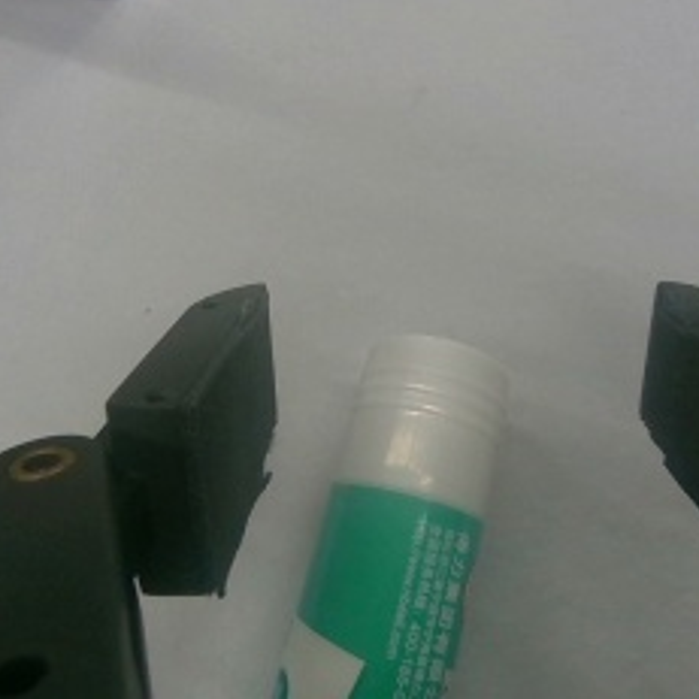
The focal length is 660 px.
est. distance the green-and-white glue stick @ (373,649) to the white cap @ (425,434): 3 centimeters.
